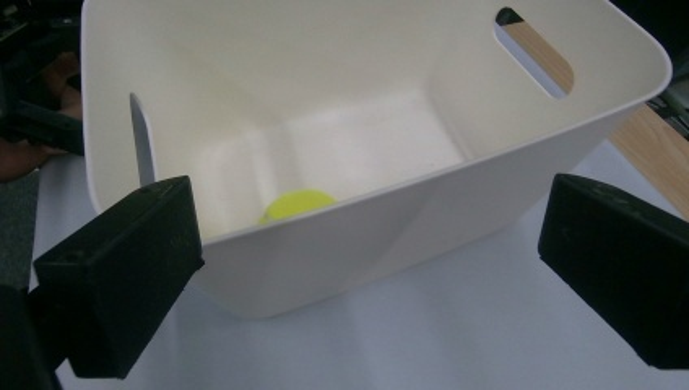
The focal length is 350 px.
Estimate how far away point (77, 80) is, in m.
0.29
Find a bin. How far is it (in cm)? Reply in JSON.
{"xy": [390, 187], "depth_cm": 12.5}
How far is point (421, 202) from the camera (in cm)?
14.5
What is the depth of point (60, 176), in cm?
30.2
